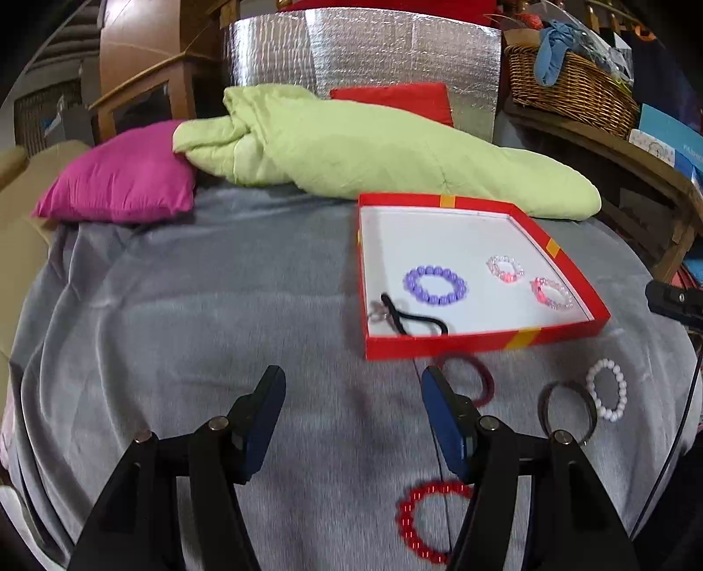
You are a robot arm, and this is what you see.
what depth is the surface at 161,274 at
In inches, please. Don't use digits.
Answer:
Twelve inches
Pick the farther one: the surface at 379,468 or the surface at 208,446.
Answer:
The surface at 379,468
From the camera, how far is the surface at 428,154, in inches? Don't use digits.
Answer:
Fourteen inches
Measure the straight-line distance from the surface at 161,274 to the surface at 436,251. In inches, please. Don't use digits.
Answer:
Fifteen inches
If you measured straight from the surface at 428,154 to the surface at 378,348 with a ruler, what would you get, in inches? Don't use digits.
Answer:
Thirteen inches
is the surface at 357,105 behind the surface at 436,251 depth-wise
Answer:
Yep
